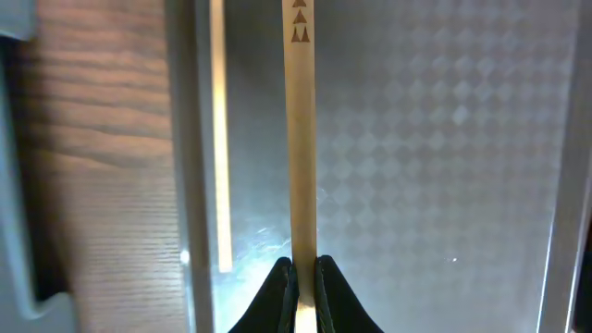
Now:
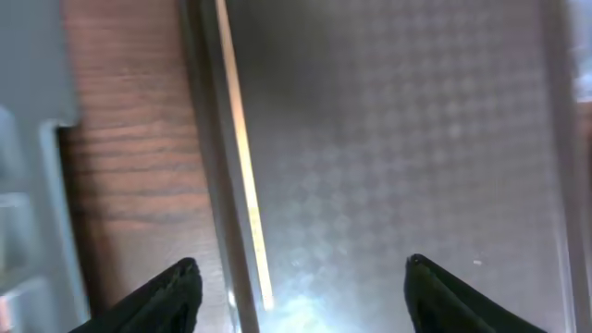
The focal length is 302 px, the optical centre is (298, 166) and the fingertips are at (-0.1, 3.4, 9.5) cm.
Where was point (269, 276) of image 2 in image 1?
[231, 239]
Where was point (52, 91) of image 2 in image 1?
out of view
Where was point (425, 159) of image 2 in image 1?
[420, 142]
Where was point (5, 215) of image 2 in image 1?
out of view
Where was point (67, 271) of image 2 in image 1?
[1, 205]
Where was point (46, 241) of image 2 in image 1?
out of view
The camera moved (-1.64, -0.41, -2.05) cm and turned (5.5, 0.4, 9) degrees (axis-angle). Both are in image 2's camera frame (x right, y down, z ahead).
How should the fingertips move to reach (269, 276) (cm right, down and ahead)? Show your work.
Same point in image 1: (231, 239)
Lens distortion: small
With the camera's turn undone = (231, 239) rotated by (-5.5, -0.4, -9) degrees = (242, 281)
Shift in x = 242 - 269 = -27 px
Pixels from centre = 242 - 298 = -56 px
Depth = (focal length * move right - pixels from centre * move ahead) / shift = (302 * (-1.64) - (-56) * (-2.05)) / (-27) = (-495.28 - 114.8) / (-27) = -610.08 / (-27) = 22.6 cm
Right of the camera = (x - centre x) * depth / focal length = (269 - 298) * 22.6 / 302 = -2.2 cm
Down from the camera = (y - centre y) * depth / focal length = (276 - 166) * 22.6 / 302 = 8.2 cm
Offset = (right, down, depth) - fingertips = (-2.2, 8.2, 22.6) - (-0.1, 3.4, 9.5) = (-2.1, 4.8, 13.1) cm
Is that point where the fingertips would close? no
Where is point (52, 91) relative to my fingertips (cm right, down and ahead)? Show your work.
Same point in image 1: out of view, so can't triangulate
Depth: about 17.6 cm
Right of the camera: about -14.6 cm
Down from the camera: about -4.5 cm
Offset = (right, down, depth) - fingertips = (-14.6, -4.5, 17.6) - (-0.1, 3.4, 9.5) = (-14.5, -7.9, 8.1) cm
Is that point where the fingertips would close? no
